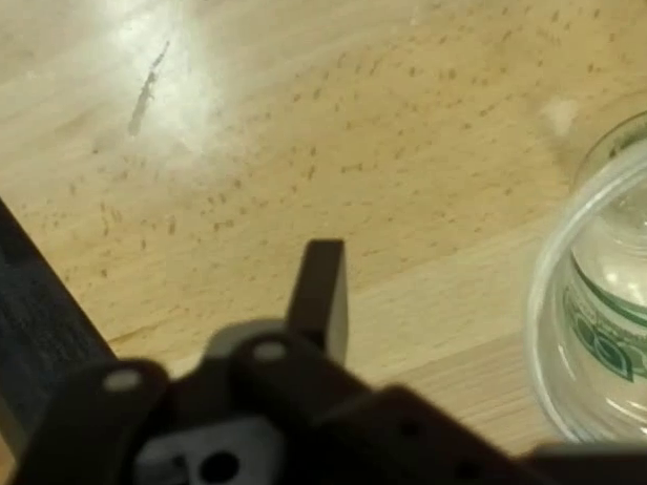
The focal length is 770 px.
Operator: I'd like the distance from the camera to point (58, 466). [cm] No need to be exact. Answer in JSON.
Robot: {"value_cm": 10}
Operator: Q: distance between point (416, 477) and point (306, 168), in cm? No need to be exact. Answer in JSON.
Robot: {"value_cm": 22}
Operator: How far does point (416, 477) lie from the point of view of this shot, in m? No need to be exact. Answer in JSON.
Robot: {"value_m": 0.08}
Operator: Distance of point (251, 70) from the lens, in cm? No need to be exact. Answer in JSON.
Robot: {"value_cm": 28}
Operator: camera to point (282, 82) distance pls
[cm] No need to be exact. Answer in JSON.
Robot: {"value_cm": 28}
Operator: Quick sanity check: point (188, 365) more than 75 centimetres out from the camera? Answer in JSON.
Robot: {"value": false}
